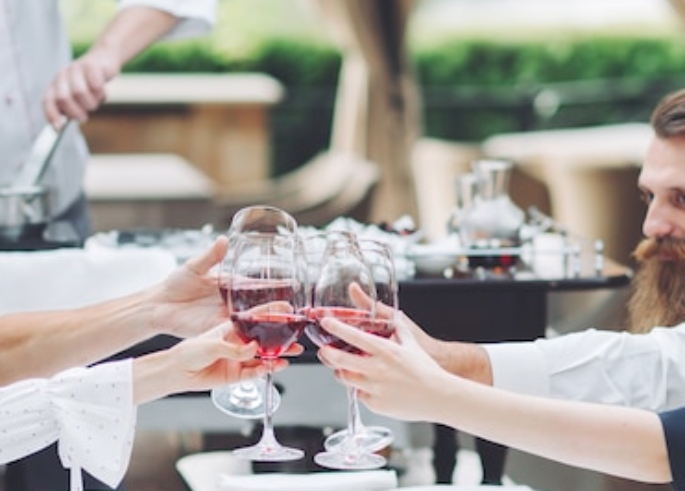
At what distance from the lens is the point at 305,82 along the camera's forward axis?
1033 cm

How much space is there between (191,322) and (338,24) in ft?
15.7

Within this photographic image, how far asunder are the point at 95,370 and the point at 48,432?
9cm

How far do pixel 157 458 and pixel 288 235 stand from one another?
7.20ft

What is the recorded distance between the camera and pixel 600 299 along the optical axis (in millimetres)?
4649

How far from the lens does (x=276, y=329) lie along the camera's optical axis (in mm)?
2208

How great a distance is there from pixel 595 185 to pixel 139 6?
3119 millimetres

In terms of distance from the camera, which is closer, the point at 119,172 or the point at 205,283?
the point at 205,283

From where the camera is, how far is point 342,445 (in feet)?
7.41

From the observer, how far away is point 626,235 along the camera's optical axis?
6664 mm

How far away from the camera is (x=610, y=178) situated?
267 inches

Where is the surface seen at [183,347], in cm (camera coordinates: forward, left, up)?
(227, 18, -11)

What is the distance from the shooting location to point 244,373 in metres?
2.33

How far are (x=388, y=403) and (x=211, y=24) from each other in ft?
6.86

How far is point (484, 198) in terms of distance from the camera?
3.56 metres

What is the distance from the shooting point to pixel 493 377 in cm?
255

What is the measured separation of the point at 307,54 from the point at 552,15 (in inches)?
64.9

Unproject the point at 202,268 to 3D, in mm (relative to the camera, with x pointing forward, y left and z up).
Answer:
(2630, 182, -30)

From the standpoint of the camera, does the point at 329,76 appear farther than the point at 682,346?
Yes

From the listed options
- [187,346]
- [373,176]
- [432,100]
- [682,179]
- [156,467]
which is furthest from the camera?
[432,100]

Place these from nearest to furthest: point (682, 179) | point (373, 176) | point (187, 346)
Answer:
point (187, 346), point (682, 179), point (373, 176)

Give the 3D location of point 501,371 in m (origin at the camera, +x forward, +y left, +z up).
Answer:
(2.55, -0.20, -0.16)

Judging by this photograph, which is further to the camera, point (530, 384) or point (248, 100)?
point (248, 100)
